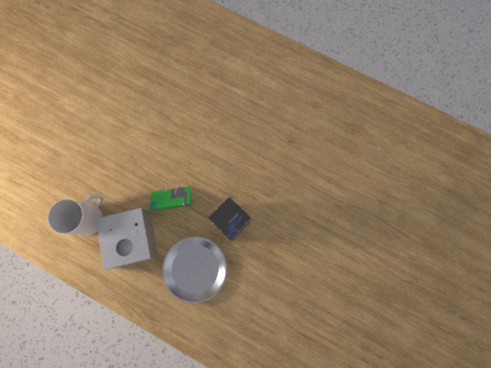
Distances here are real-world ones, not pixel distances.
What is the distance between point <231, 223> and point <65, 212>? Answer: about 43 cm
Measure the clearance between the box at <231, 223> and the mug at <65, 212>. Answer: about 28 cm
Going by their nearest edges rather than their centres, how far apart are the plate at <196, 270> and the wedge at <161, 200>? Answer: about 8 cm
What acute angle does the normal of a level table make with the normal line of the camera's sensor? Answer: about 11°
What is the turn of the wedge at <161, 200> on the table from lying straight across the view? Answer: about 8°
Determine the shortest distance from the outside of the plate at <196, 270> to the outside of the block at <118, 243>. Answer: about 2 cm
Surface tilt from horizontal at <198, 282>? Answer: about 0°
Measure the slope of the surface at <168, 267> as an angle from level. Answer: about 31°
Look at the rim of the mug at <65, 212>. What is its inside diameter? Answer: about 8 cm
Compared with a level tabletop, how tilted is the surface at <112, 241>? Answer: about 0°
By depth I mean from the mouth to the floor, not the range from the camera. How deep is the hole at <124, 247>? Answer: about 2 cm
